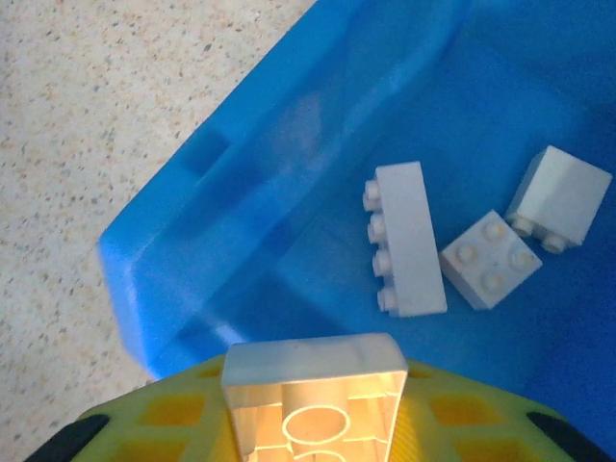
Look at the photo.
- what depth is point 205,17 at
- 22.5 centimetres
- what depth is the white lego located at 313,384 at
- 6.5 centimetres
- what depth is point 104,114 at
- 21.5 centimetres
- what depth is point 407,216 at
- 15.9 centimetres
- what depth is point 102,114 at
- 21.5 centimetres
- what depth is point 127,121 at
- 21.4 centimetres
